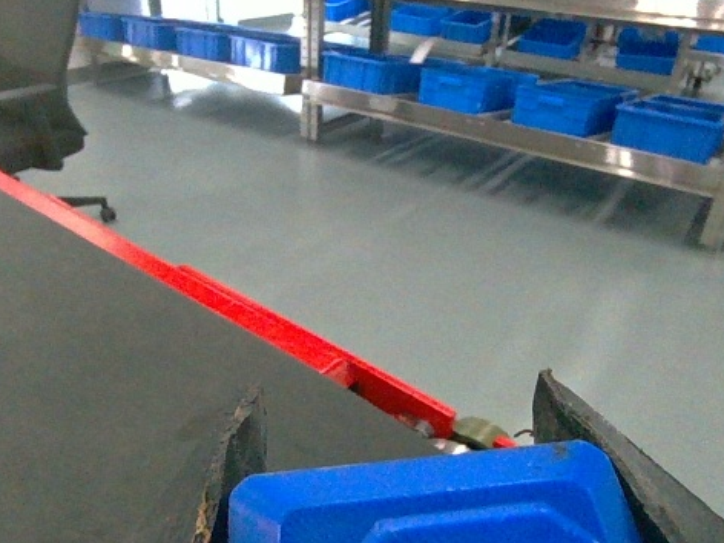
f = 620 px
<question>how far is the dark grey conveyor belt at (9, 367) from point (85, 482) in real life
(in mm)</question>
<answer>153 mm</answer>
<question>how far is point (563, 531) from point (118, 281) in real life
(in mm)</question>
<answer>607 mm</answer>
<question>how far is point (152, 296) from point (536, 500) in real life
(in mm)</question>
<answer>566 mm</answer>
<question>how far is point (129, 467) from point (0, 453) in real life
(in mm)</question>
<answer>90 mm</answer>
